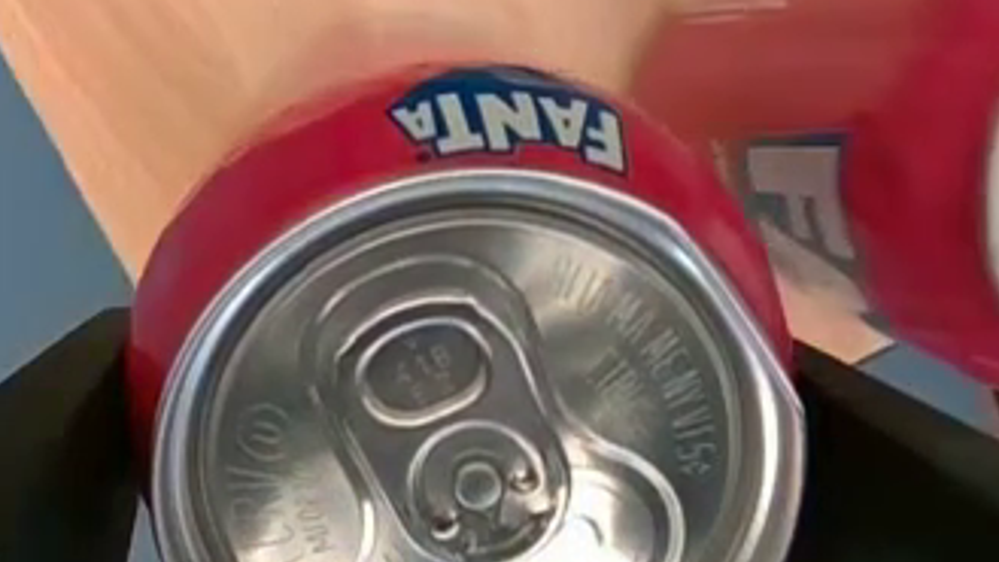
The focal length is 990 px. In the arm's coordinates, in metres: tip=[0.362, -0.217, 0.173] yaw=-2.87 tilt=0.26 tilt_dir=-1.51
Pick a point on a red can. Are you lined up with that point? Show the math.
Red can: at (469, 408)
Where the gripper would land: (461, 376)
Offset right in the picture ≈ -0.004 m
Offset up in the picture ≈ 0.005 m, after correcting for the viewing angle (in raw pixels, the point is below the landing spot)
Picture right, in the arm's axes = (cos(yaw), sin(yaw)) = (cos(-2.87), sin(-2.87)) = (-0.963, -0.268)
Picture up, in the arm's axes = (-sin(yaw), cos(yaw)) = (0.268, -0.963)
Move = offset right × picture right + offset up × picture up = -0.004 × (-0.963, -0.268) + 0.005 × (0.268, -0.963) = (0.005, -0.004) m
Target = tip + move = (0.362, -0.217) + (0.005, -0.004) = (0.367, -0.221) m
Distance to move = √(0.005² + (-0.004)²) = 0.006 m
Lined up (within 0.02 m)? 0.006 < 0.02, so yes
